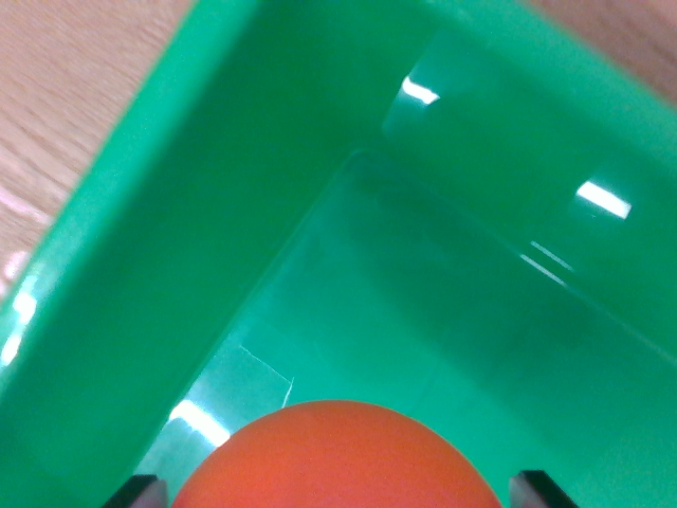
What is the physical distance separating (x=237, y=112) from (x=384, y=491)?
8.8 centimetres

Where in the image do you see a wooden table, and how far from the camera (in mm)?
(63,116), 269 mm

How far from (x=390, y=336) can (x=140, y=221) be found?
5.86 inches

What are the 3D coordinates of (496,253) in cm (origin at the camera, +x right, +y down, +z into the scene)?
(6.3, -0.3, 26.4)

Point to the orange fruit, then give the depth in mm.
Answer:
(336, 457), 128 mm

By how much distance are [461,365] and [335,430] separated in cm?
14.4

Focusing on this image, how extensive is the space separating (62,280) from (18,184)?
164 mm

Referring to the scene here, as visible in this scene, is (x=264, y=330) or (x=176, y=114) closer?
(x=176, y=114)

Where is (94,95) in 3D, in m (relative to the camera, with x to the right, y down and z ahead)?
(-0.102, -0.068, 0.268)

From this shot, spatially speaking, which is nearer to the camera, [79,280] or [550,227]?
[79,280]

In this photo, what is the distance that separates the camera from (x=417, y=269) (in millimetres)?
267

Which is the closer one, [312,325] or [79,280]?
[79,280]

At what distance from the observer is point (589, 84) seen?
0.130 m

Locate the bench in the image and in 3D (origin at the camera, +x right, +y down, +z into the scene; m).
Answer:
(74, 95), at (-0.110, -0.068, 0.268)

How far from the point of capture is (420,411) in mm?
273

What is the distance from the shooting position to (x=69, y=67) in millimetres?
267

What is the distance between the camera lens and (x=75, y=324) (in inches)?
5.85

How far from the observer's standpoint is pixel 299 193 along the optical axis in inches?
9.65

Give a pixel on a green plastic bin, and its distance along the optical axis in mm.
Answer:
[138,265], 157 mm

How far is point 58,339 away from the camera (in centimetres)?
14.6

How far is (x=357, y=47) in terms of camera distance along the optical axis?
16.7 cm
